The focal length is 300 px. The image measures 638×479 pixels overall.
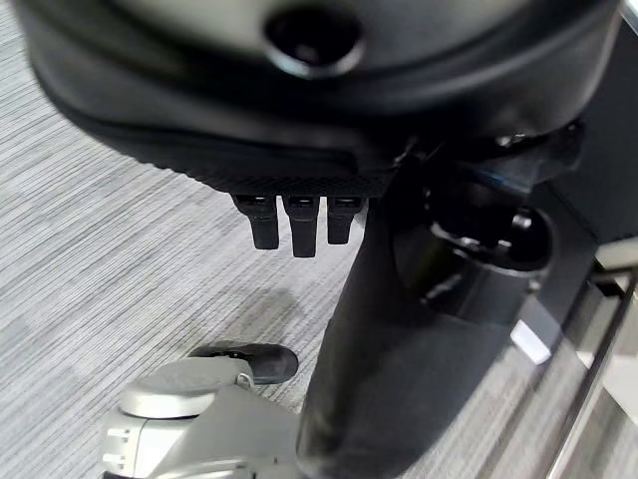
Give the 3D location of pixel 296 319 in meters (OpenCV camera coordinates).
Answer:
(-0.078, 0.140, 0.614)

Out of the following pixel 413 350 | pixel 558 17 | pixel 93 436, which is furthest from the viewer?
pixel 93 436

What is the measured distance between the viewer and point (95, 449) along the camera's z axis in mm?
479

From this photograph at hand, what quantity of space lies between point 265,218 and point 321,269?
51.7cm

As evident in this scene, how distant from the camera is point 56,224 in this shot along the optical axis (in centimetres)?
53.1

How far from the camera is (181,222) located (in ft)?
1.936

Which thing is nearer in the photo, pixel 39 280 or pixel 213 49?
pixel 213 49

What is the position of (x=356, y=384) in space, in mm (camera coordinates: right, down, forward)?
(5, 32, 72)

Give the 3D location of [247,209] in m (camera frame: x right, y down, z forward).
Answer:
(-0.035, -0.017, 0.123)

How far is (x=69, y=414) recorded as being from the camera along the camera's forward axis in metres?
0.479

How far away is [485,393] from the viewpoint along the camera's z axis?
69.6 centimetres

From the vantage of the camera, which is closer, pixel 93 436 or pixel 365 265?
pixel 365 265

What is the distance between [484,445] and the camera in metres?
0.666

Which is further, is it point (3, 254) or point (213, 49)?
point (3, 254)

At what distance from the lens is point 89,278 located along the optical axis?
52.7 centimetres

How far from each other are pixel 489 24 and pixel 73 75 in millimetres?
64

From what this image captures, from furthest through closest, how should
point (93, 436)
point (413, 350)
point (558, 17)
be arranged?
point (93, 436)
point (413, 350)
point (558, 17)

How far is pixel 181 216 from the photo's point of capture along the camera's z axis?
0.592 metres

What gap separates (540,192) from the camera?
2.165ft

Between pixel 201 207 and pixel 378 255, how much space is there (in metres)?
0.616

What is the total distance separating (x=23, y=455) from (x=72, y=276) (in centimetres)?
28.1

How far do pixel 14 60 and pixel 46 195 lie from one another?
290mm

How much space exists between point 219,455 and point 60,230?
53.4cm
